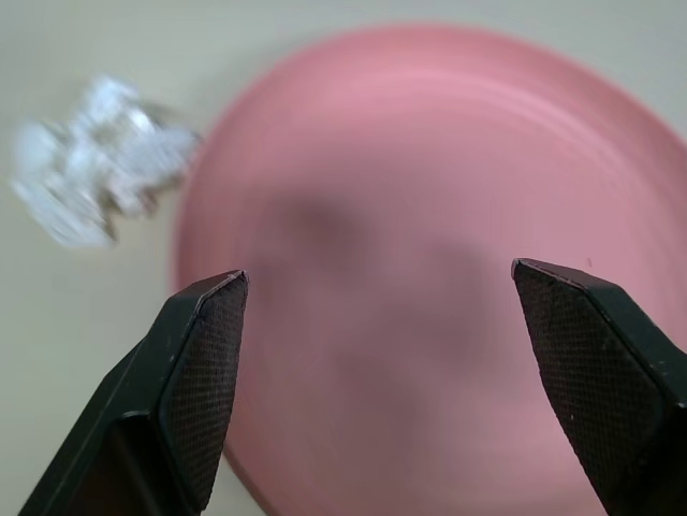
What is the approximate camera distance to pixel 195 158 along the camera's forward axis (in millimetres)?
142

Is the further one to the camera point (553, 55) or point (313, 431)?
point (553, 55)

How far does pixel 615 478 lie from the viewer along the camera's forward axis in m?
0.07

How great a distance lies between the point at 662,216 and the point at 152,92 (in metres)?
0.21

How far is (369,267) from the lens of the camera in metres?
0.14

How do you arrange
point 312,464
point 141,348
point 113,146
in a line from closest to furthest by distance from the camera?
point 141,348, point 312,464, point 113,146

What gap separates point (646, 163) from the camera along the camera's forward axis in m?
0.18

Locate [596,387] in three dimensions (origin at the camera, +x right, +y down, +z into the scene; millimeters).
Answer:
(43, 21, 70)

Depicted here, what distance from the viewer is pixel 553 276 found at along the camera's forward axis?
0.08 metres

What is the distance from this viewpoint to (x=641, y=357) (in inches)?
2.38

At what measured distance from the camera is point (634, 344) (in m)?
0.06

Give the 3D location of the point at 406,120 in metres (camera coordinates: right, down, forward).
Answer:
(0.028, -0.055, 0.171)

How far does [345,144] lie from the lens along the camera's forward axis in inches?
6.36

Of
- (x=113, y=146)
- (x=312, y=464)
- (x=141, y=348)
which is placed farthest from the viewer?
(x=113, y=146)

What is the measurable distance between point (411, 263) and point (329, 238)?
0.03 meters

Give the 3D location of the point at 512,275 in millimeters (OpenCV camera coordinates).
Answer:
(44, 4, 105)

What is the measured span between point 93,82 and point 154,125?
42 millimetres

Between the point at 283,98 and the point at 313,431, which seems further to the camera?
the point at 283,98

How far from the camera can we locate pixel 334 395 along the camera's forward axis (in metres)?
0.12

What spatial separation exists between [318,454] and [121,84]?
152 millimetres

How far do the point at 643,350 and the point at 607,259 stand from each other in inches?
4.71

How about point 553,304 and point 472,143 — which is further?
point 472,143
